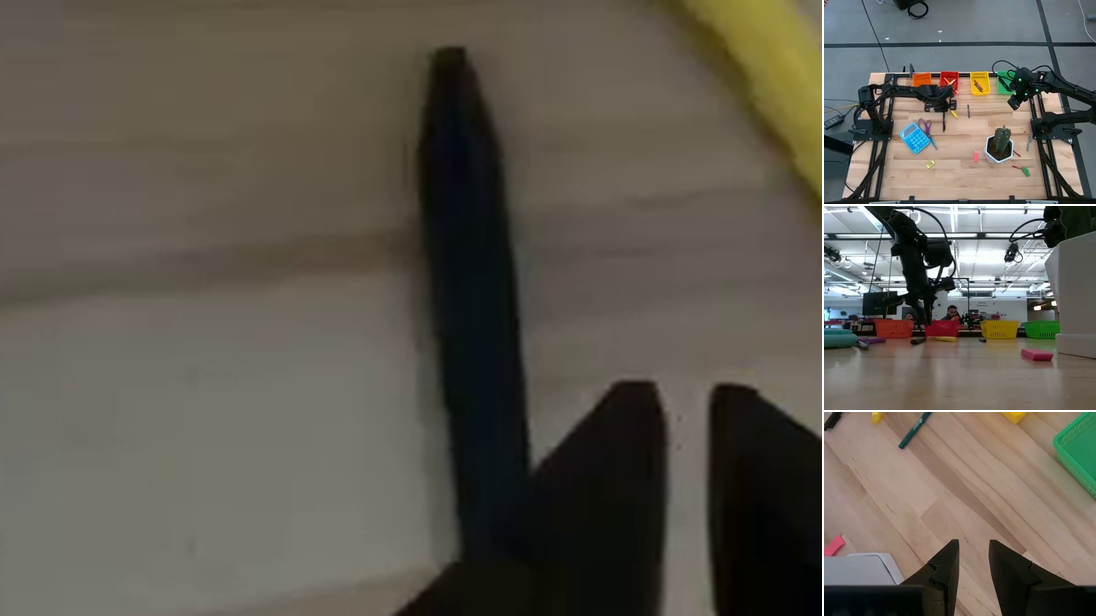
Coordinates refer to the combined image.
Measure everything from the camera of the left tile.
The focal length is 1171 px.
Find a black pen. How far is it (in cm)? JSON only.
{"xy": [474, 286], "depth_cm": 13.6}
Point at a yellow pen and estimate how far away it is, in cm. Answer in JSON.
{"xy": [784, 63], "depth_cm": 13.4}
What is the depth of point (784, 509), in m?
0.078
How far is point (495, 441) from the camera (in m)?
0.143
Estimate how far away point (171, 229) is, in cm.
12.8
